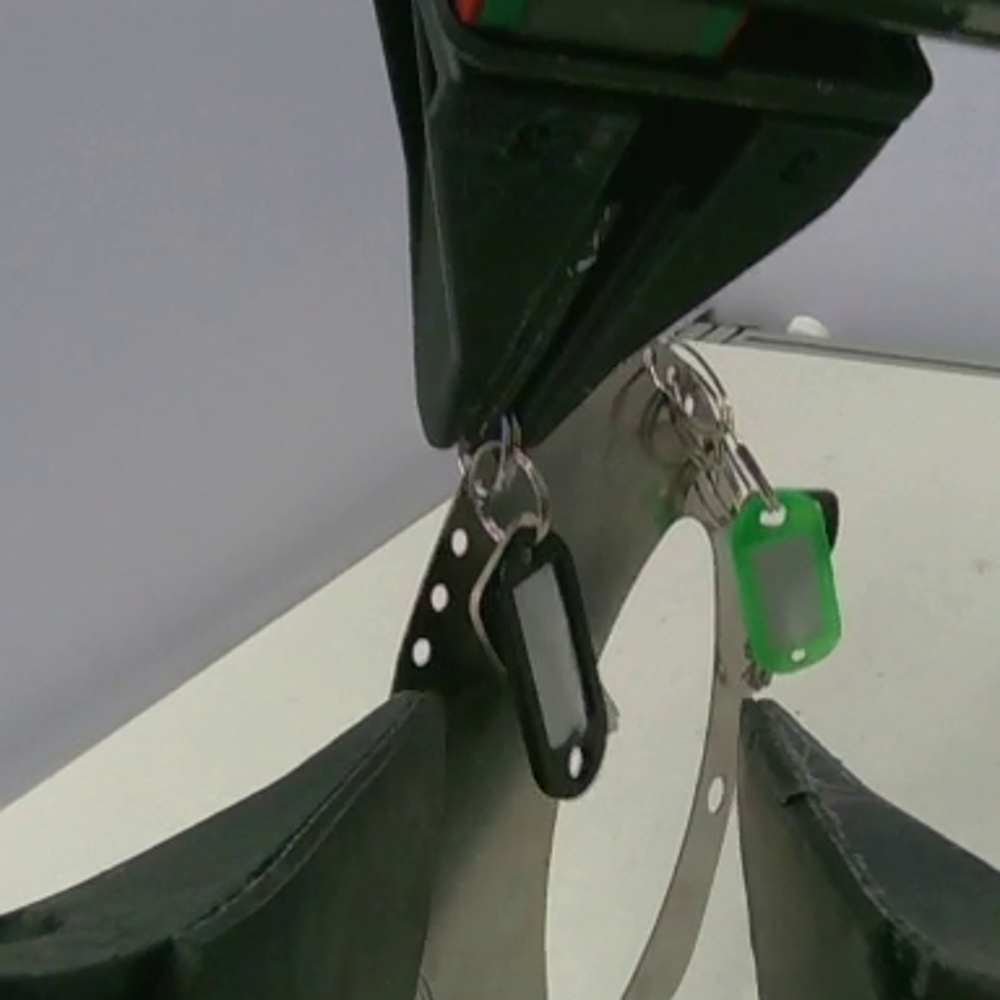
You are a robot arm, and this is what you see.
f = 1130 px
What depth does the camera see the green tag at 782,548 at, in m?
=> Along the camera's viewing axis, the green tag at 782,548 is 0.221 m out.
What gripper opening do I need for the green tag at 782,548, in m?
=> The physical width of the green tag at 782,548 comes out to 0.020 m.
